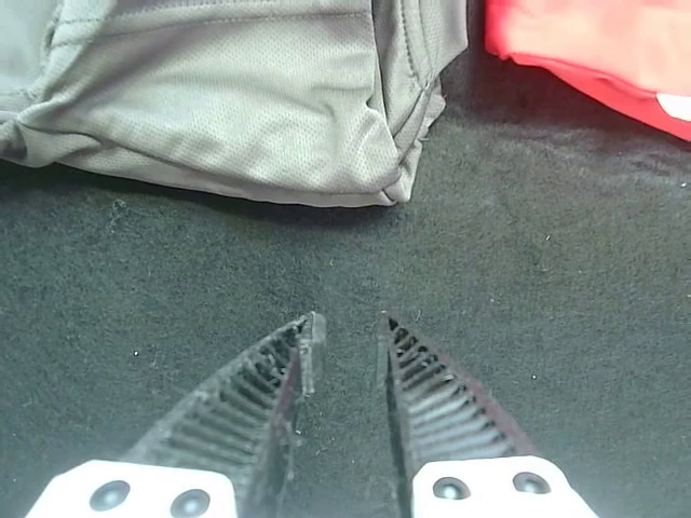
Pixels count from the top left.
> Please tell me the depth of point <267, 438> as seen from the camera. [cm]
Roughly 9cm.
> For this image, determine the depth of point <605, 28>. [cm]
Roughly 19cm from the viewpoint.
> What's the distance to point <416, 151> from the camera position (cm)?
It's roughly 21cm from the lens.
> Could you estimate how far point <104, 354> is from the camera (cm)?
21cm, roughly.
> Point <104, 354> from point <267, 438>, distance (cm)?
15cm
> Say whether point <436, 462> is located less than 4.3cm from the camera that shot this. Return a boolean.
false
